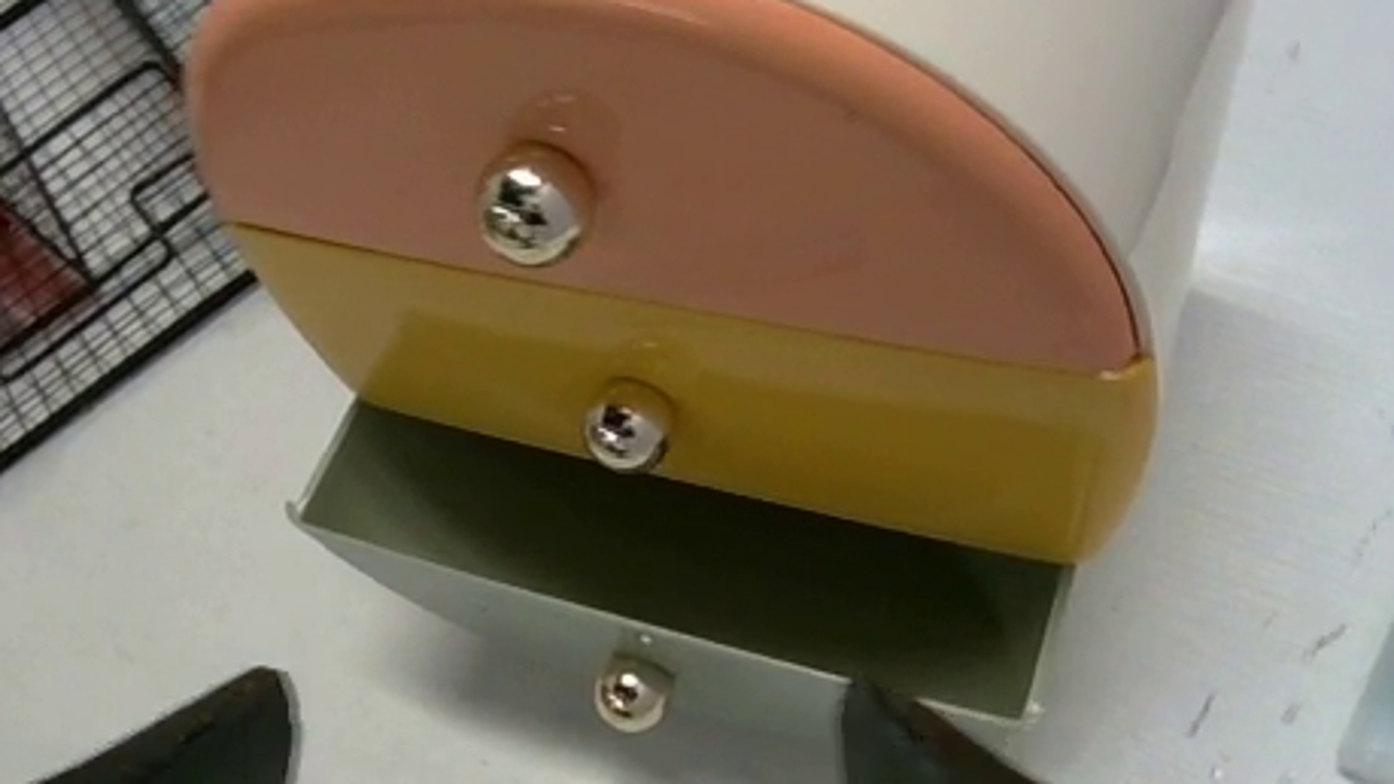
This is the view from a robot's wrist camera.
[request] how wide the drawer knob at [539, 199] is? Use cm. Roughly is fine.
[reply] approx. 2 cm
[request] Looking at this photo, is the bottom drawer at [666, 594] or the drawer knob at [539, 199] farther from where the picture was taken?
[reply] the bottom drawer
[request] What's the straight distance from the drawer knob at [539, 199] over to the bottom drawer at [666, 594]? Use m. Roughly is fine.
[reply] approx. 0.12 m
